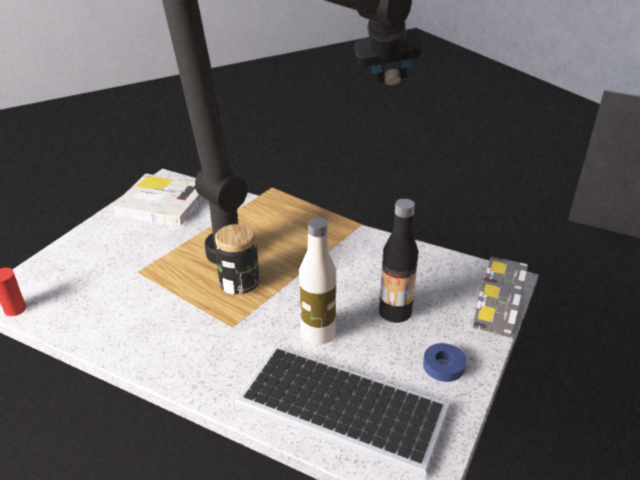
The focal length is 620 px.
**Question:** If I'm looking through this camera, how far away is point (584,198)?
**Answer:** 243.5 centimeters

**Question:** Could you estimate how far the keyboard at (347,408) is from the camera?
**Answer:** 92.7 centimeters

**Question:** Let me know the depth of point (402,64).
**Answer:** 132.4 centimeters

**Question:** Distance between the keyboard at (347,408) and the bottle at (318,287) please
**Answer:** 19.1 centimeters

